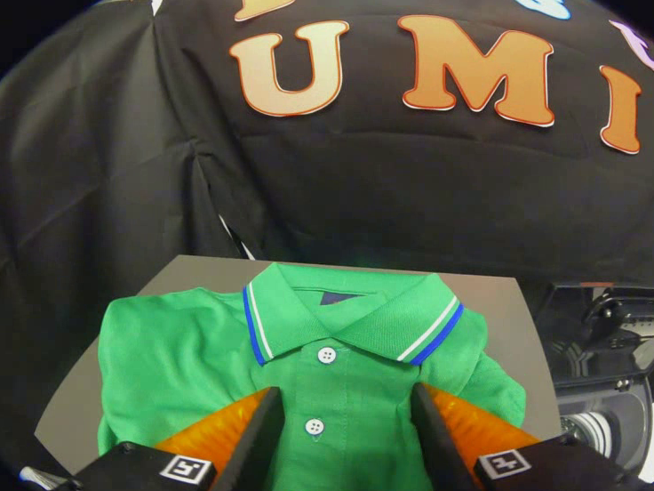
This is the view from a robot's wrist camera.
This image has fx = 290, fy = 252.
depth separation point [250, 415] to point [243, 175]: 71.7 cm
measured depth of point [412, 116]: 59.7 cm
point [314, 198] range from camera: 82.3 cm
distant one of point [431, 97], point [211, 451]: Point [431, 97]
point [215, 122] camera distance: 69.9 cm
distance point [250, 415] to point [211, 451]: 3.5 cm
